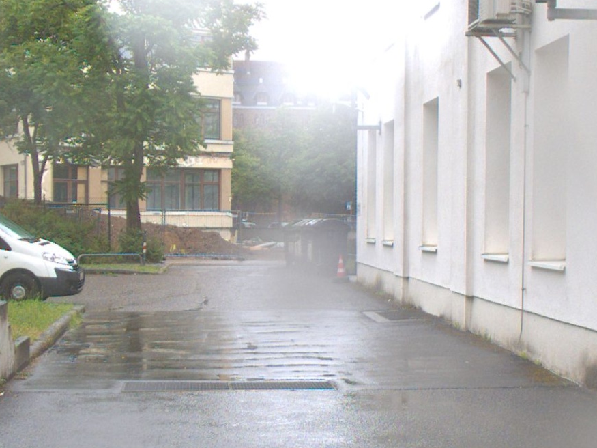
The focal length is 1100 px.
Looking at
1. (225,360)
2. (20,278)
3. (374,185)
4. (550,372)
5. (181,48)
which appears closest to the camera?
(550,372)

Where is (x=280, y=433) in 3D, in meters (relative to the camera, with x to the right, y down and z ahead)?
(-0.13, 1.50, 8.27)

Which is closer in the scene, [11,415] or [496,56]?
[11,415]

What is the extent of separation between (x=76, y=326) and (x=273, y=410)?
782 cm

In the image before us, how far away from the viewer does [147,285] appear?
24.7 m

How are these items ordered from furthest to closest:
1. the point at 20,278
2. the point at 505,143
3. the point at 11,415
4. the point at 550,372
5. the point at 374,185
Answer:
the point at 374,185 > the point at 20,278 > the point at 505,143 > the point at 550,372 > the point at 11,415

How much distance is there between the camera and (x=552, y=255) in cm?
1245

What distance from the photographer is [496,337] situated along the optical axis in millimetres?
14014

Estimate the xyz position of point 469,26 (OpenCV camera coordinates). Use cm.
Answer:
(231, -256, 1508)

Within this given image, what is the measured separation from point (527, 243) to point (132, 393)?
503 centimetres

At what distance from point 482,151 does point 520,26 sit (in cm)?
234

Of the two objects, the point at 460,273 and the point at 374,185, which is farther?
the point at 374,185

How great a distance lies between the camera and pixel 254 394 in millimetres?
10078

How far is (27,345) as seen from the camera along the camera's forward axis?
12.1 m

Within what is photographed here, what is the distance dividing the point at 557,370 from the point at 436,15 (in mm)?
7601

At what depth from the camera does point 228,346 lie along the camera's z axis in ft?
46.1

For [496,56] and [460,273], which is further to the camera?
[460,273]

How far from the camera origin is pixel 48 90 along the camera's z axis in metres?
34.0

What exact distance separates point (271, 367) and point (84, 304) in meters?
6.96

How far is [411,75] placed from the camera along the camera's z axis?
19.5 meters

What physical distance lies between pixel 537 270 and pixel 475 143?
3142 mm

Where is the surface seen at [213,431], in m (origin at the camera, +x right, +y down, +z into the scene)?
(-0.64, 1.49, 8.28)

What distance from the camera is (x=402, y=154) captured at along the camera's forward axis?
19830mm
